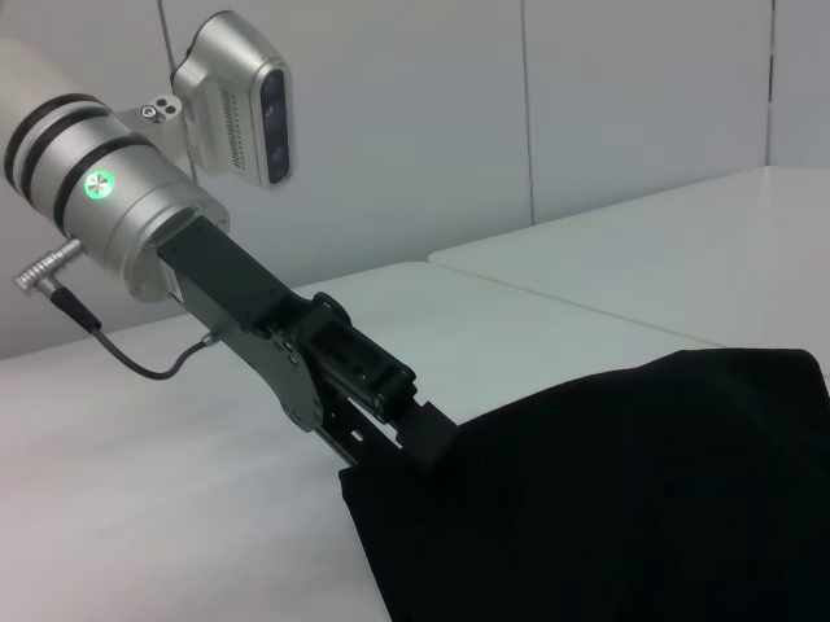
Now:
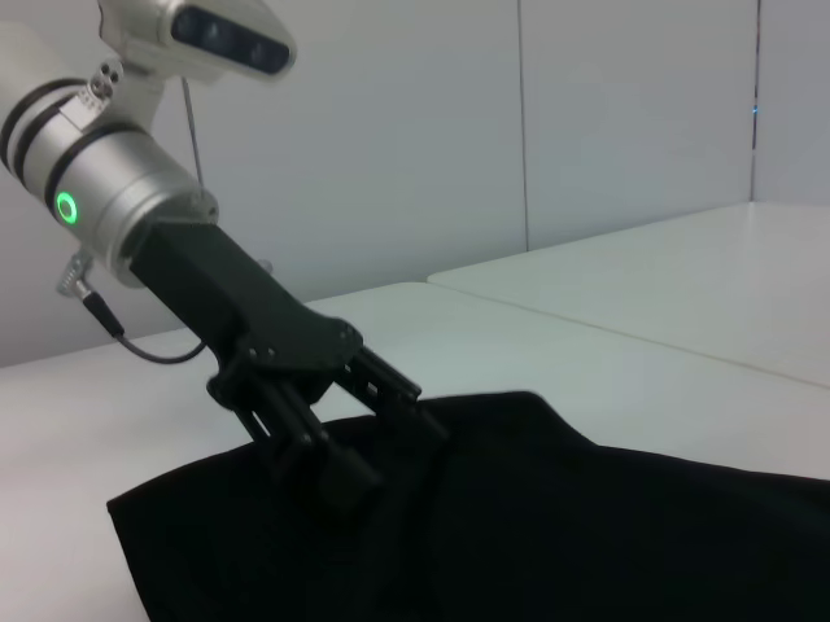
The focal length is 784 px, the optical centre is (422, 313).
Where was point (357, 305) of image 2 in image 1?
[353, 288]
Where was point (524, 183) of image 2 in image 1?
[528, 155]
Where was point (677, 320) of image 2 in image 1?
[682, 303]
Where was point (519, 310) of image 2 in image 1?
[519, 292]
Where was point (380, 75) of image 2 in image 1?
[375, 47]
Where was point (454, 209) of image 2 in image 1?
[455, 184]
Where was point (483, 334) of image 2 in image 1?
[480, 321]
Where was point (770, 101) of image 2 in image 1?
[786, 62]
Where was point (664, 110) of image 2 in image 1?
[674, 74]
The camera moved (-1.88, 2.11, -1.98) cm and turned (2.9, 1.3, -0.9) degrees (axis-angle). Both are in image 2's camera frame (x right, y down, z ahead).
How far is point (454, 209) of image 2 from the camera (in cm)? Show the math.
Same point in image 1: (455, 184)
Lens distortion: small
Without the rotation = (455, 184) rotated by (-2.9, -1.3, 0.9) degrees = (439, 225)
Parallax in y = 225 − 209 = 16 px
Pixels from centre = 225 − 313 = -88 px
Depth = (focal length × move down − pixels from centre × move ahead) ÷ parallax = (784 × 2.11 − (-88) × (-1.98)) ÷ 16 = (1654.24 − 174.24) ÷ 16 = 1480 ÷ 16 = 92.5 cm
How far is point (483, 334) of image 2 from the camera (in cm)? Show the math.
Same point in image 1: (480, 321)
Lens distortion: small
Without the rotation = (480, 321) rotated by (-2.9, -1.3, 0.9) degrees = (462, 361)
Parallax in y = 361 − 334 = 27 px
Pixels from centre = 361 − 313 = 48 px
Depth = (focal length × move down − pixels from centre × move ahead) ÷ parallax = (784 × 2.11 − 48 × (-1.98)) ÷ 27 = (1654.24 − (-95.04)) ÷ 27 = 1749.28 ÷ 27 = 64.8 cm
